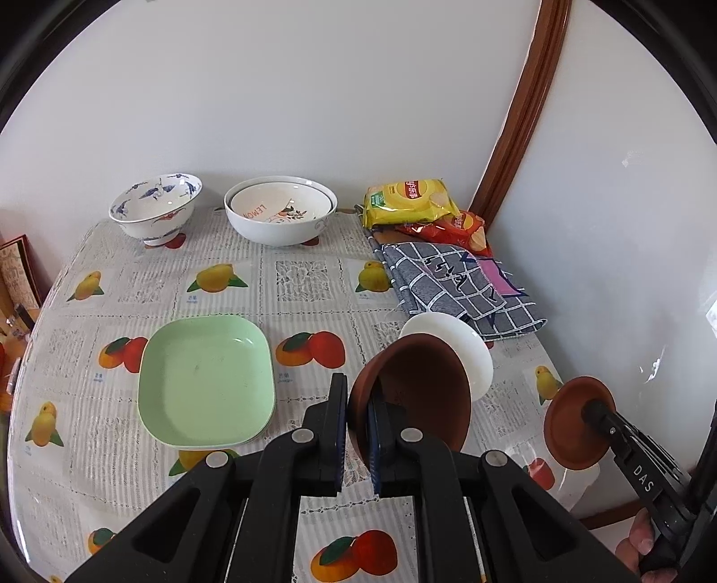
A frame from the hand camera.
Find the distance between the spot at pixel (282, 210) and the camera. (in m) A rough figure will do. 0.50
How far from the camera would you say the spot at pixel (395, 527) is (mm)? 208
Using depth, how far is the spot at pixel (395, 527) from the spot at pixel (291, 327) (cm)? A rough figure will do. 26
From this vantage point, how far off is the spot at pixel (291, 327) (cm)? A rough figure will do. 34
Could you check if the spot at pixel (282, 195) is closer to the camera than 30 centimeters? No
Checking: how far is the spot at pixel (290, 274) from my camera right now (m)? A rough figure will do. 0.40
